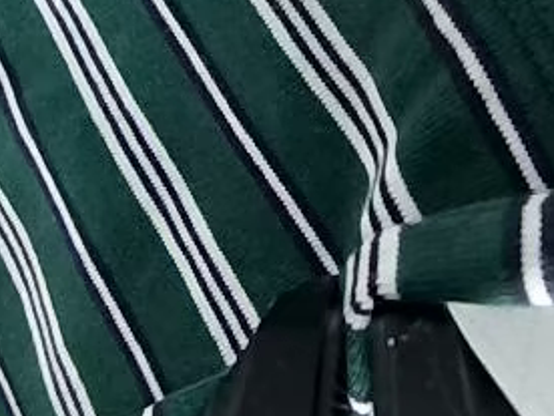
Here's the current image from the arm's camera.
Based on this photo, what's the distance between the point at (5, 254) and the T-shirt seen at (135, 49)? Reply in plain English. As the crow flies, the point at (5, 254) to the T-shirt seen at (135, 49) is 5.8 cm.
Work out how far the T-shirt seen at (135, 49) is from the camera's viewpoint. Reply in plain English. From the lens, the T-shirt seen at (135, 49) is about 13.8 cm away.
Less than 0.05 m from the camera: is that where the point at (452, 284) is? No
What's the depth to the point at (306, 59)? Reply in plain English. The range from the camera to the point at (306, 59) is 11.6 cm.
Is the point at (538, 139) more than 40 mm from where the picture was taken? Yes
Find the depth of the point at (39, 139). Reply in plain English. The range from the camera to the point at (39, 139) is 15.2 cm.
